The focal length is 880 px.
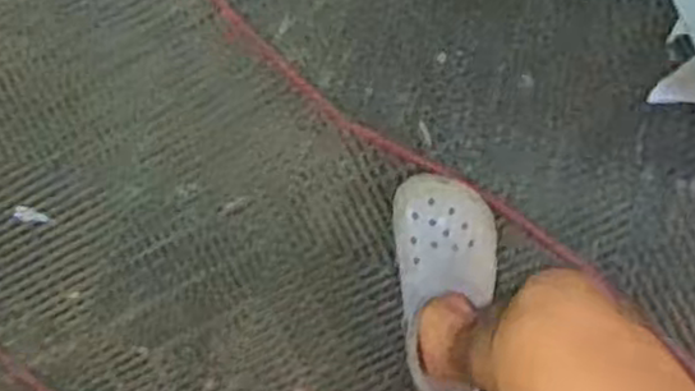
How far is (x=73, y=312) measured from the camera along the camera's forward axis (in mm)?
1155

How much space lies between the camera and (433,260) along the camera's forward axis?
3.593 ft

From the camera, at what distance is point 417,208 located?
1.10 m

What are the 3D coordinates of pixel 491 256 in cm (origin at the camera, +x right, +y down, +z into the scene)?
(17.0, 7.6, 110.7)

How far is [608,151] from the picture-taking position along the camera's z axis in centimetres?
115.6

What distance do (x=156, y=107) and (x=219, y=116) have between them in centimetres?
8.3

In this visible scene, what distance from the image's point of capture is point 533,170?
1156 millimetres

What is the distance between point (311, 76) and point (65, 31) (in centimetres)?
32.5

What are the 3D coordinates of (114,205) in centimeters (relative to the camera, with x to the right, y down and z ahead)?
(-31.3, 1.2, 115.2)

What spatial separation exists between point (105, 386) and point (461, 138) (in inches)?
22.73

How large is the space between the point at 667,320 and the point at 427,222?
341 mm

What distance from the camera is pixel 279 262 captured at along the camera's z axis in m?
1.16

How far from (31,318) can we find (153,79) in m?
0.37

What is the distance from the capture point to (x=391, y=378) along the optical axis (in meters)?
1.18

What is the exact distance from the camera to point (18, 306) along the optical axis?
1.15 metres

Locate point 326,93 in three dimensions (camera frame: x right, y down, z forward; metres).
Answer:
(-0.030, -0.127, 1.135)

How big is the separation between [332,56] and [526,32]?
23.3 centimetres

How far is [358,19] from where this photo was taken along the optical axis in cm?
113.3
